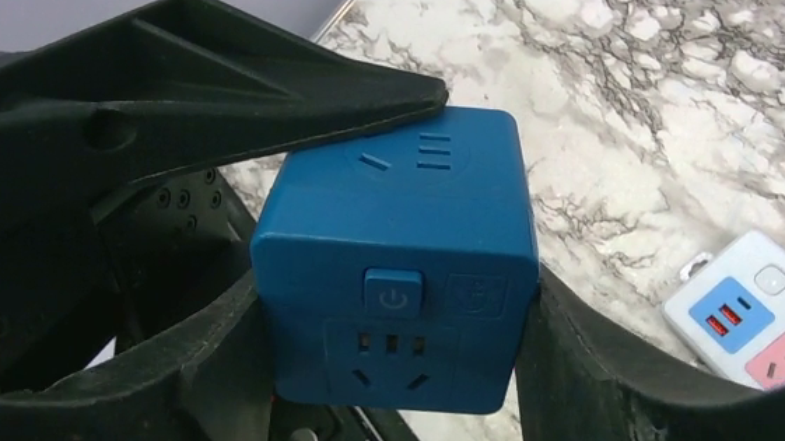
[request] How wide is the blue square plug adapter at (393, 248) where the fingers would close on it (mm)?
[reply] 57
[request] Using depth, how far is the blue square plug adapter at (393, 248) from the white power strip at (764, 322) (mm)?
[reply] 295
